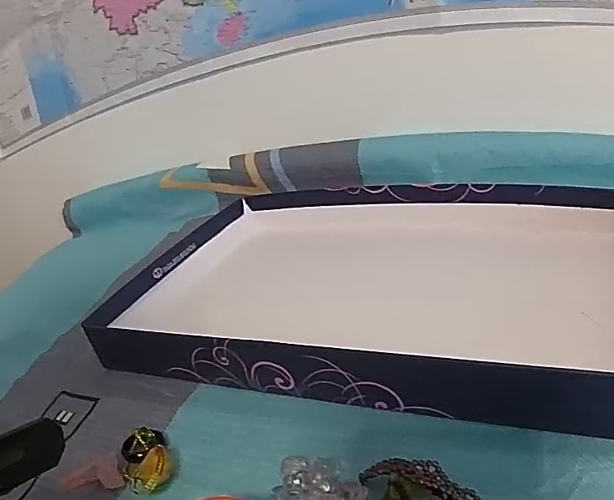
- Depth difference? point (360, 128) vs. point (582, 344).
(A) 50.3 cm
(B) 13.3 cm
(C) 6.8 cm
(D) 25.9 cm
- D
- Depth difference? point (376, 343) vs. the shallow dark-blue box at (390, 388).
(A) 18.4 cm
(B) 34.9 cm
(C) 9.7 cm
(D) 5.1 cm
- D
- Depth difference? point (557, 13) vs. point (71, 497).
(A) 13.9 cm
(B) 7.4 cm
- A
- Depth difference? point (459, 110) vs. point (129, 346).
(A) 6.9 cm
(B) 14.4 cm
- B
